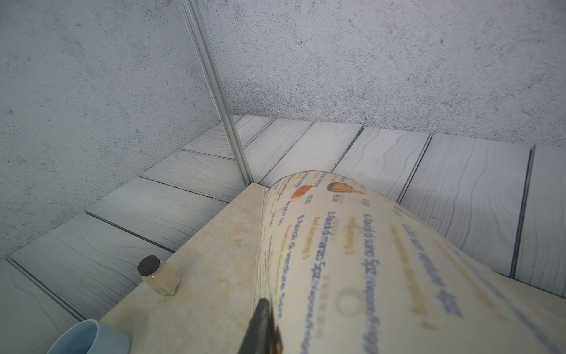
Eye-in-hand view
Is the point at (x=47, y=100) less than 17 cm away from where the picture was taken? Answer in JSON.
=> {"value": false}
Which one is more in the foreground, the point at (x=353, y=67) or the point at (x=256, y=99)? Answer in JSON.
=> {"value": "point at (x=353, y=67)"}
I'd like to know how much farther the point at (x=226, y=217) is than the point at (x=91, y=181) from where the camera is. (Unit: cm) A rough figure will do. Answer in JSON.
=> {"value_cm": 18}
